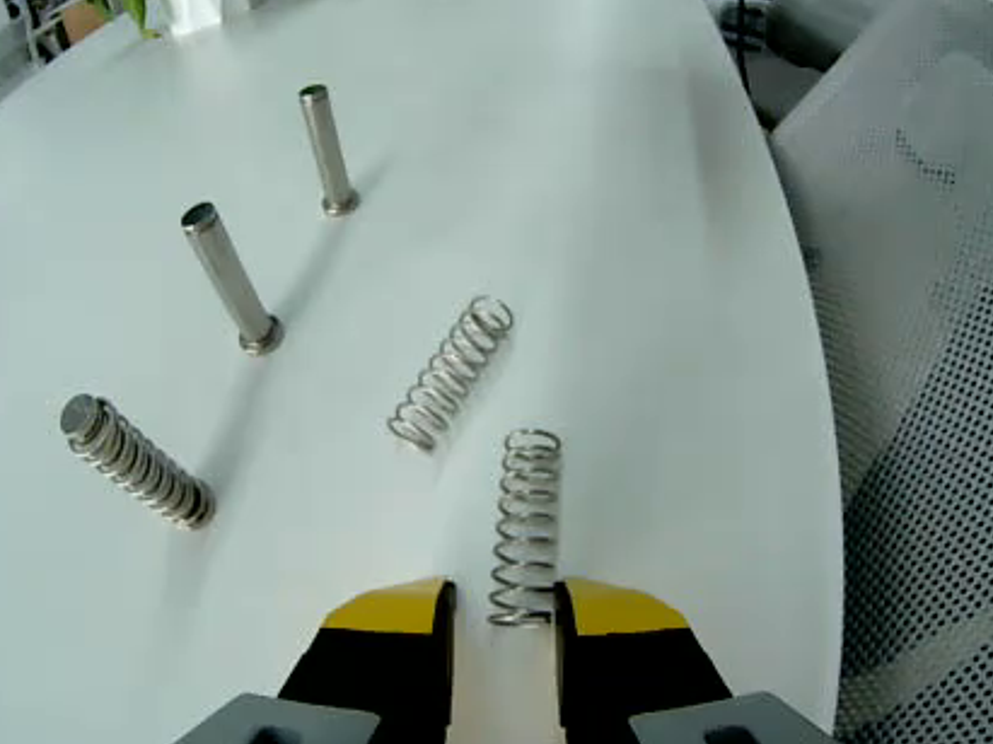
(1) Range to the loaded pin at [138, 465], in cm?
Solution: ~10 centimeters
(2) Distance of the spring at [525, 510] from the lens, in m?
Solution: ~0.13 meters
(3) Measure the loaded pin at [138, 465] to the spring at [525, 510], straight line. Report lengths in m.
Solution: ~0.10 meters
